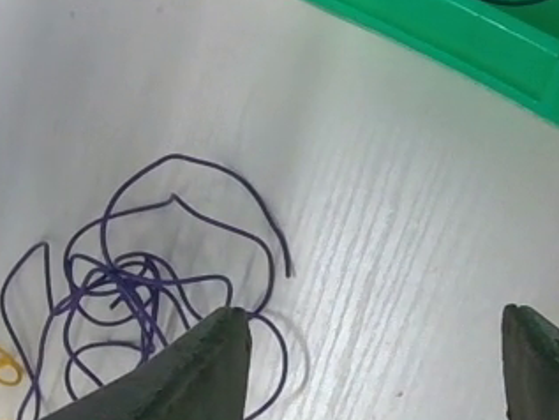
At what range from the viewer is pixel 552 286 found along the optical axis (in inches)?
10.18

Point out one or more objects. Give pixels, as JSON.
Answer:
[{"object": "purple strands", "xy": [129, 293]}]

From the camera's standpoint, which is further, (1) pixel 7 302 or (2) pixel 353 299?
(1) pixel 7 302

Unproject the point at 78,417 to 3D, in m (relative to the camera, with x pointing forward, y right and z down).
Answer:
(0.094, -0.023, 0.025)

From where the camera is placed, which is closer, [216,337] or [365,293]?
[216,337]

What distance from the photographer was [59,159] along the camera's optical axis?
346 mm

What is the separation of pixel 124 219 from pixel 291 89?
0.091 metres

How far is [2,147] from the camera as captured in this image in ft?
1.179

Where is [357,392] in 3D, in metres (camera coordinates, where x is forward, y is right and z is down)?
(0.285, 0.030, 0.069)

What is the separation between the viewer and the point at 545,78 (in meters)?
0.228

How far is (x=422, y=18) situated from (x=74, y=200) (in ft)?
0.571

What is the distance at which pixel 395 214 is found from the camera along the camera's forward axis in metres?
0.284

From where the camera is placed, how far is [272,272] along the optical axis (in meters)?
0.302

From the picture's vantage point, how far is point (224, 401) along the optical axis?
126 millimetres

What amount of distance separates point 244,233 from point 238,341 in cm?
16.7

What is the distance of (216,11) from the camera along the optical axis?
0.320 meters

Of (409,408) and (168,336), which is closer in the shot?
(409,408)

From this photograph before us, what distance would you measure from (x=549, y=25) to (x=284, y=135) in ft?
0.355
